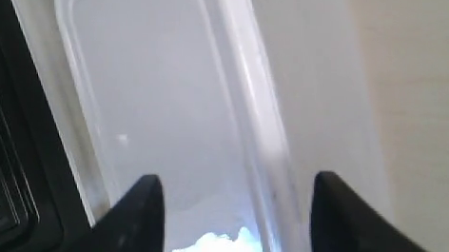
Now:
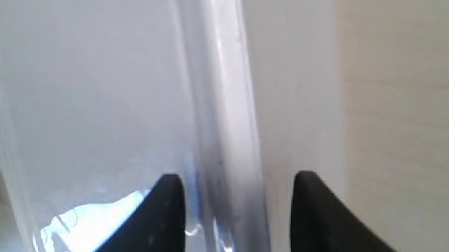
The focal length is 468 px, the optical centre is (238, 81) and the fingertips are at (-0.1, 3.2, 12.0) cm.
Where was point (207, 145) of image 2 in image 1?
[251, 158]
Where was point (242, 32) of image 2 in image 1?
[261, 47]
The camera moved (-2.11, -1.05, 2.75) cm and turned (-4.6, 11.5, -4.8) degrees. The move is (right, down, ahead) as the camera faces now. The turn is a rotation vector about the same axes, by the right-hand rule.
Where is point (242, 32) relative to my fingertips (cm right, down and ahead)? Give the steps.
Same point in image 1: (261, 47)
Lens distortion: small
Without the rotation = (261, 47) rotated by (4.6, -11.5, 4.8) degrees = (171, 6)
Disparity in x = 171 − 242 = -71 px
Pixels from centre = 171 − 238 = -67 px
Depth = (focal length × move right − pixels from centre × move ahead) / disparity = (468 × (-2.11) − (-67) × 2.75) / (-71) = (-987.48 − (-184.25)) / (-71) = -803.23 / (-71) = 11.3 cm
Right of the camera = (x − centre x) × depth / focal length = (242 − 238) × 11.3 / 468 = 0.1 cm
Down from the camera = (y − centre y) × depth / focal length = (32 − 81) × 11.3 / 468 = -1.2 cm
From the fingertips = (right, down, depth) − fingertips = (0.1, -1.2, 11.3) − (-0.1, 3.2, 12.0) = (0.2, -4.4, -0.7) cm
Between the fingers? no
